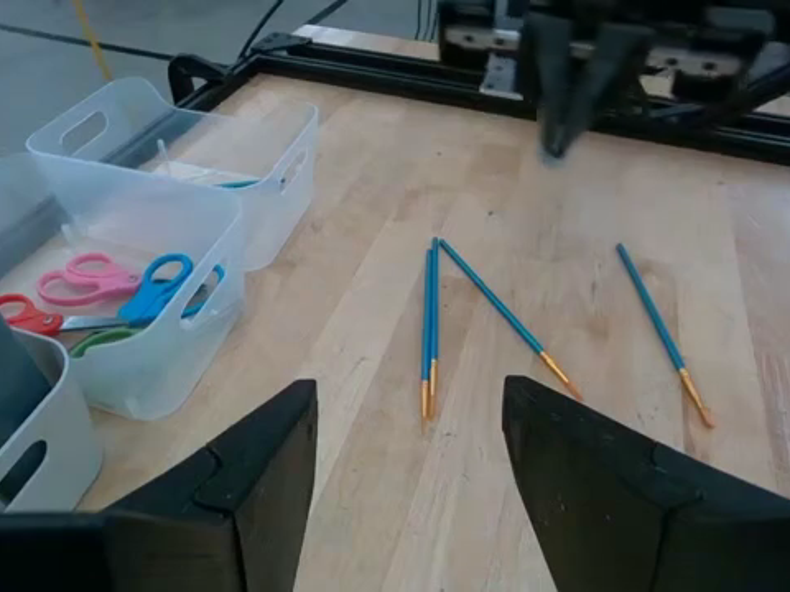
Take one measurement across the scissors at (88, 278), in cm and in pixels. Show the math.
Real size ≈ 6.7 cm
Endpoints: (37, 289), (129, 270)
Size in pixels = √((129 − 37)² + (289 − 270)²) = 94 px
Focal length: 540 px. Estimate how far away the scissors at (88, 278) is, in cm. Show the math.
Depth = focal length × real size ÷ size in pixels = 540 × 6.7 ÷ 94 = 38.5 cm
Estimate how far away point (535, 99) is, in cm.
33.8
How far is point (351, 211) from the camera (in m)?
0.470
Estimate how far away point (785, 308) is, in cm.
39.2
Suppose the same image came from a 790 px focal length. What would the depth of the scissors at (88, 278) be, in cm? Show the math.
Depth = focal length × real size ÷ size in pixels = 790 × 6.7 ÷ 94 = 56.3 cm
